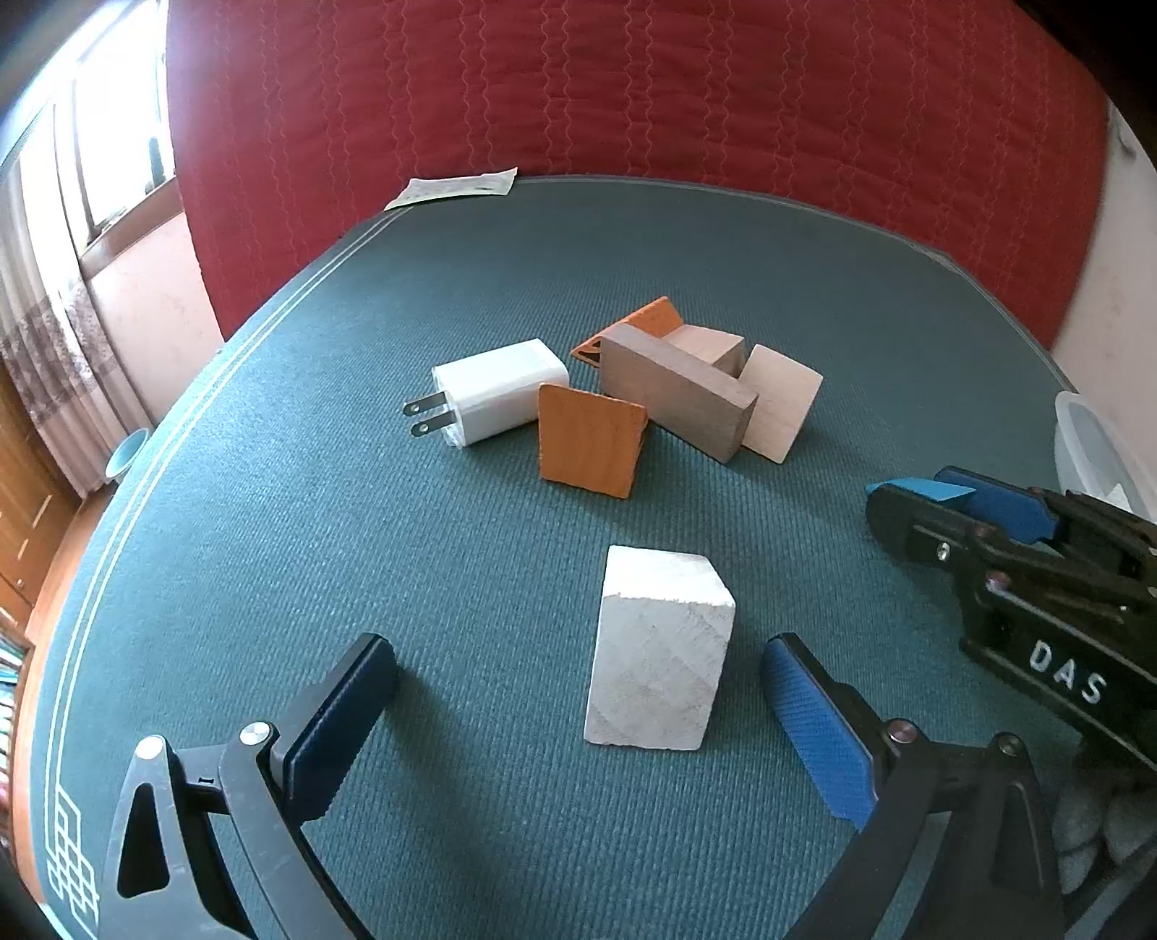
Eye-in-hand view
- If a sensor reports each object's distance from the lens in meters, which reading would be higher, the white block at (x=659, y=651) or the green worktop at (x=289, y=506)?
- the green worktop
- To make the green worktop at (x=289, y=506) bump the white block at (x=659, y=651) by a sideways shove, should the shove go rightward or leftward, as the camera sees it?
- rightward
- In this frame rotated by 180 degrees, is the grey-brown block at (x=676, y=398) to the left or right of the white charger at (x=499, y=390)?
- left
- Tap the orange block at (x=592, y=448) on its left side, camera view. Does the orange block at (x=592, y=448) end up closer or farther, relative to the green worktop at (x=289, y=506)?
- farther
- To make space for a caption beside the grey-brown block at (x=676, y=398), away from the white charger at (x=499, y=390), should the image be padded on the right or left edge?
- right
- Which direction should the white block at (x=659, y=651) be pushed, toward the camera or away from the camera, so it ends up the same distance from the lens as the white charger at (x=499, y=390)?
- away from the camera
